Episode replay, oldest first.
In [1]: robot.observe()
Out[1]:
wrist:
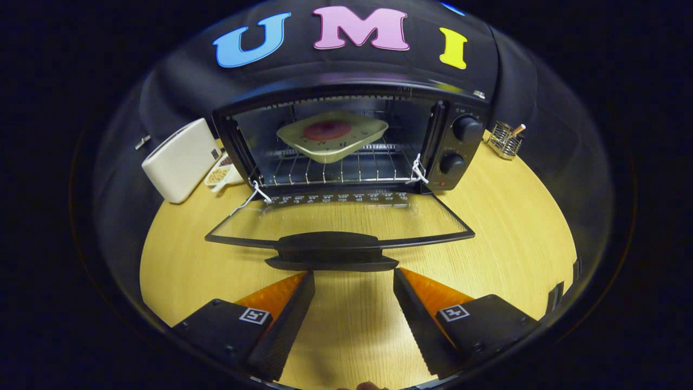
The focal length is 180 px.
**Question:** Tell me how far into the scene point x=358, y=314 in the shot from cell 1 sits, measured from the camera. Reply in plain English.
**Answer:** The range from the camera to point x=358, y=314 in the shot from cell 1 is 171 mm.

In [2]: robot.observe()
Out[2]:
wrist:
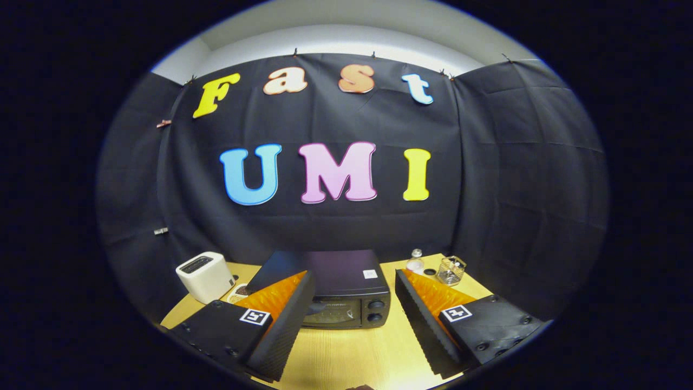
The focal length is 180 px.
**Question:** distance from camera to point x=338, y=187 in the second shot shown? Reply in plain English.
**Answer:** Point x=338, y=187 in the second shot shown has a depth from the camera of 809 mm.

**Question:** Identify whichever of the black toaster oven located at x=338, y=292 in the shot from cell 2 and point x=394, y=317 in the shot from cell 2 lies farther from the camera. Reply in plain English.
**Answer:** Ranking the black toaster oven located at x=338, y=292 in the shot from cell 2 and point x=394, y=317 in the shot from cell 2 by depth, the farther comes out as point x=394, y=317 in the shot from cell 2.

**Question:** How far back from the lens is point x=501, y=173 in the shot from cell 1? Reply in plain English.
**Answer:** The z-distance from the camera to point x=501, y=173 in the shot from cell 1 is 327 mm.

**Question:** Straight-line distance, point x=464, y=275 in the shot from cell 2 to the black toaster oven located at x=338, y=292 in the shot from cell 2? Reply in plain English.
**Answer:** The real-world distance between point x=464, y=275 in the shot from cell 2 and the black toaster oven located at x=338, y=292 in the shot from cell 2 is approximately 547 mm.

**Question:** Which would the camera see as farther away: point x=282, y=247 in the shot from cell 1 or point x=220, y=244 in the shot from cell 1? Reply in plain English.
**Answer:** Of point x=282, y=247 in the shot from cell 1 and point x=220, y=244 in the shot from cell 1, the one with the larger depth is point x=220, y=244 in the shot from cell 1.

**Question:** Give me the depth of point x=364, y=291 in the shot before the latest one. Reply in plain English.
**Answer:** The camera sees point x=364, y=291 in the shot before the latest one at a depth of 193 mm.

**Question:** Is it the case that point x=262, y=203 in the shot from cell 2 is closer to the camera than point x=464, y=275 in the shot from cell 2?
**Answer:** No.

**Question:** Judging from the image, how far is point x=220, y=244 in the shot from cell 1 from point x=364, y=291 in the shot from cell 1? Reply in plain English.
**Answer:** Going straight from point x=220, y=244 in the shot from cell 1 to point x=364, y=291 in the shot from cell 1 covers 247 mm.

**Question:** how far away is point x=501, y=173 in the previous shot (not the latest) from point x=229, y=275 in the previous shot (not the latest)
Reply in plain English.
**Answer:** Point x=229, y=275 in the previous shot (not the latest) and point x=501, y=173 in the previous shot (not the latest) are 621 mm apart.

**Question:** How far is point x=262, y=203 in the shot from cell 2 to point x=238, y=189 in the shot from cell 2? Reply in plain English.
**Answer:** The real-world distance between point x=262, y=203 in the shot from cell 2 and point x=238, y=189 in the shot from cell 2 is approximately 144 mm.

